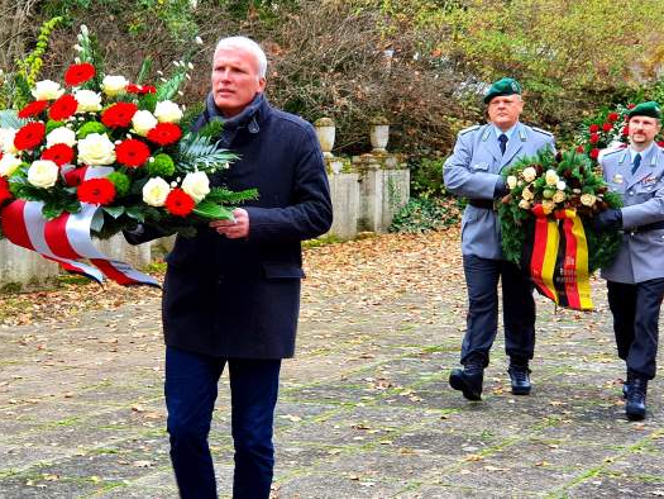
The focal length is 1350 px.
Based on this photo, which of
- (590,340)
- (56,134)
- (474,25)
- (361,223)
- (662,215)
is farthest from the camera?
(474,25)

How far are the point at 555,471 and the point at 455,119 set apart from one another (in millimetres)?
16759

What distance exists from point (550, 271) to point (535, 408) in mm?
828

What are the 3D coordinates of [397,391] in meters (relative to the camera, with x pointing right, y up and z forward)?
(0.41, -0.90, 8.49)

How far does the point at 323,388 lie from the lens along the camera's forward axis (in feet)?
28.2

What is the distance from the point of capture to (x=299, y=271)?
199 inches

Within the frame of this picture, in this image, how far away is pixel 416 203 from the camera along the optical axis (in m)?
21.5

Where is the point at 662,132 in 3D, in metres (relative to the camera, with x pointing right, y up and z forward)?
(2.17, 0.77, 8.85)

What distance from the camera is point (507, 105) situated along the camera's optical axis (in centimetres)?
808

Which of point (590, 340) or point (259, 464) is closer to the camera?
point (259, 464)

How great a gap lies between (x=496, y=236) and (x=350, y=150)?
13926mm

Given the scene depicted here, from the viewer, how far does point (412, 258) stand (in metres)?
17.3

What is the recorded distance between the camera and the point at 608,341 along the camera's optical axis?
10.5 metres

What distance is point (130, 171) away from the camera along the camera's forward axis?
187 inches

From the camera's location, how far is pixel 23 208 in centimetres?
476

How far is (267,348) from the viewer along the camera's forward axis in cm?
493

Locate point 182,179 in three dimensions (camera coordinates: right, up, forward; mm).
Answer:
(-527, 248, 4751)

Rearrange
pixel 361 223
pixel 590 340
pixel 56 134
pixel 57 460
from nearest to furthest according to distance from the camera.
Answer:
pixel 56 134
pixel 57 460
pixel 590 340
pixel 361 223

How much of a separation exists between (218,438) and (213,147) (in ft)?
8.76

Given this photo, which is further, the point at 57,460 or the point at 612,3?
the point at 612,3

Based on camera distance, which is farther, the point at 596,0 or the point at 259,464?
the point at 596,0

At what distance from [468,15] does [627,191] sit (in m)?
17.1

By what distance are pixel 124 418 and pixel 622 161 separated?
10.9 ft
